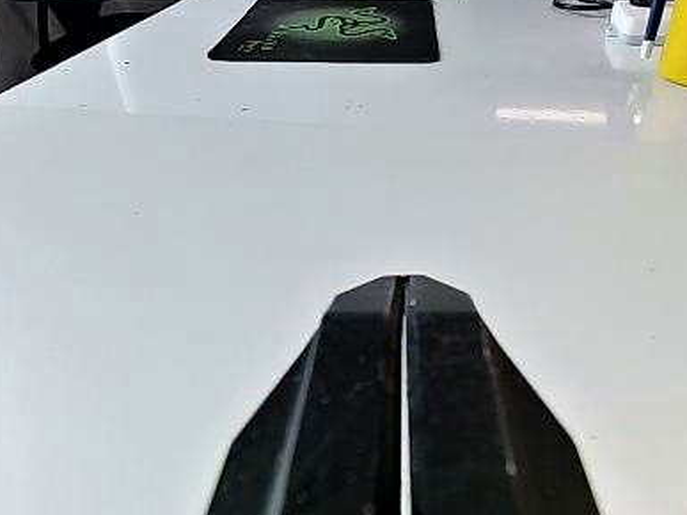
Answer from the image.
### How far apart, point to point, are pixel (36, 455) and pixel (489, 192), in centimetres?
26.1cm

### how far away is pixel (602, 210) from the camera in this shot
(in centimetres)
30.6cm

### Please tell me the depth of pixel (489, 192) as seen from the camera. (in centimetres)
33.0cm

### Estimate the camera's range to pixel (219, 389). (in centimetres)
22.1cm

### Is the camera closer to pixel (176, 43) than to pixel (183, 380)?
no

